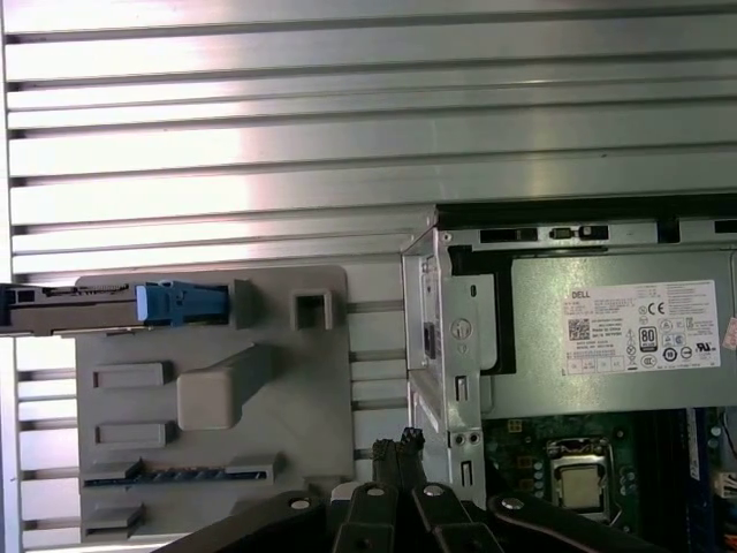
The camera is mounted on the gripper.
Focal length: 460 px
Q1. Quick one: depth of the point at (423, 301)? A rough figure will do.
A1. 355 mm.

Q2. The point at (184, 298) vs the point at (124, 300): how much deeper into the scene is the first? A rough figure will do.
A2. 34 mm.

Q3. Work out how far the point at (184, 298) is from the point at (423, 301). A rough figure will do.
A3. 178 mm.

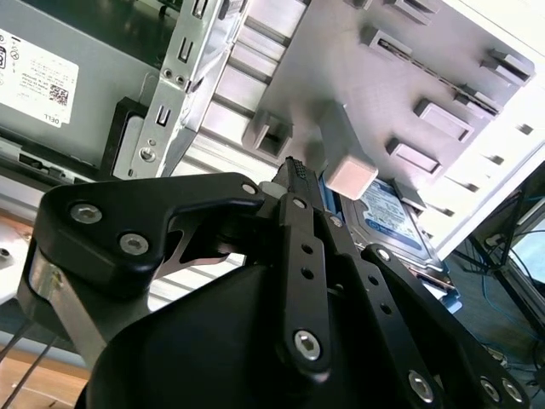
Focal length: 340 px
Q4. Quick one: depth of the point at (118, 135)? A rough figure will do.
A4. 192 mm.

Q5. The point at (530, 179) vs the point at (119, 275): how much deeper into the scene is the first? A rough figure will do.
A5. 1170 mm.

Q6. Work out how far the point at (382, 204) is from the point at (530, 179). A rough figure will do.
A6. 1260 mm.

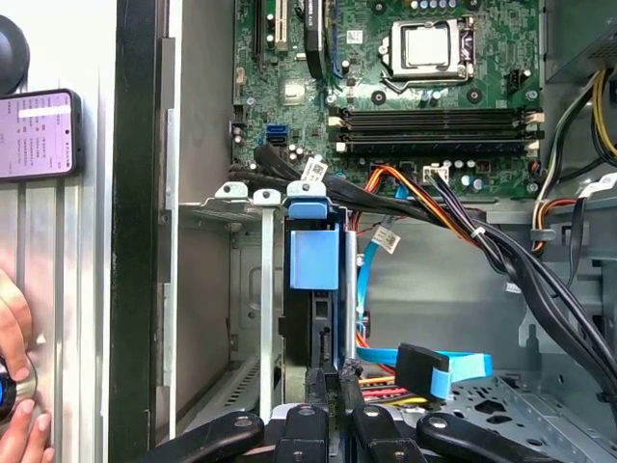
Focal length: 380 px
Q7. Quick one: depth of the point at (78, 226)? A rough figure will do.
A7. 349 mm.

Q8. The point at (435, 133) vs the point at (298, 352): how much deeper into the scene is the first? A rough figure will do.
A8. 123 mm.

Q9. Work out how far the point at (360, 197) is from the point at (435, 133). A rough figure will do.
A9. 102 mm.

